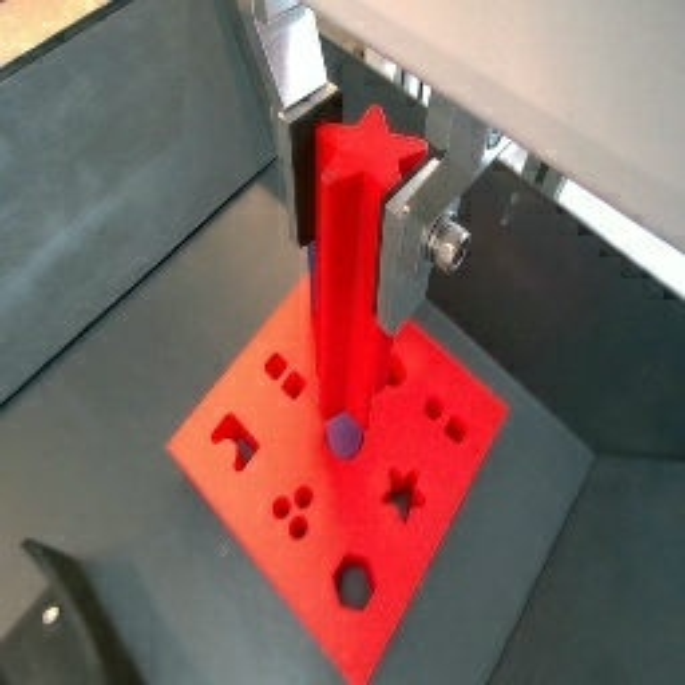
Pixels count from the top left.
> How far back from the lens is the surface at (539, 424) in centimeters?
44.7
> Distance from camera to the surface at (223, 509): does it exceed 80 cm?
No
> Need to know the nearer one: the surface at (204, 587) or the surface at (263, 218).
surface at (204, 587)
> Please determine whether the surface at (630, 287) is closer to the camera than the surface at (343, 226).
No
> Depth to the surface at (640, 437), please. Use centimeters.
39.2
